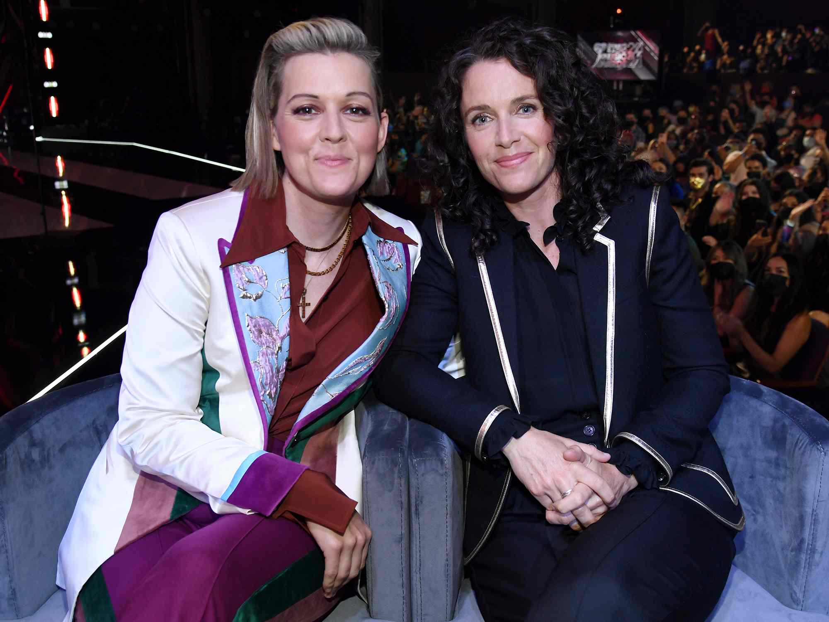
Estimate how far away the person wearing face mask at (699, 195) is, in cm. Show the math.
Edges: (701, 158), (698, 241)
Real size ≈ 39.5 cm
Apparent size = √((701 − 698)² + (241 − 158)²) = 83 px
Focal length ≈ 710 px
Distance = focal length × real size ÷ apparent size = 710 × 39.5 ÷ 83 = 337.9 cm
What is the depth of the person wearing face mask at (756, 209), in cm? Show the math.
Edges: (748, 178), (743, 247)
Real size ≈ 31.8 cm
Apparent size = √((748 − 743)² + (247 − 178)²) = 69 px
Distance = focal length × real size ÷ apparent size = 710 × 31.8 ÷ 69 = 327.2 cm
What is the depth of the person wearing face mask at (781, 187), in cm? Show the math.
Edges: (779, 170), (779, 201)
Real size ≈ 14.2 cm
Apparent size = 201 − 170 = 31 px
Distance = focal length × real size ÷ apparent size = 710 × 14.2 ÷ 31 = 325.2 cm
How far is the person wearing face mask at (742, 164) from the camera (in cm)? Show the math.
Edges: (723, 176), (765, 139)
Real size ≈ 26.1 cm
Apparent size = √((765 − 723)² + (176 − 139)²) = 56 px
Distance = focal length × real size ÷ apparent size = 710 × 26.1 ÷ 56 = 330.9 cm
